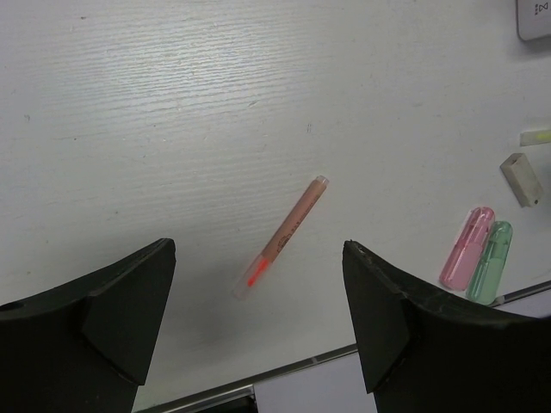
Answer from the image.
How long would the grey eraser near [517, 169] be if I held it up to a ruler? Roughly 56 mm.
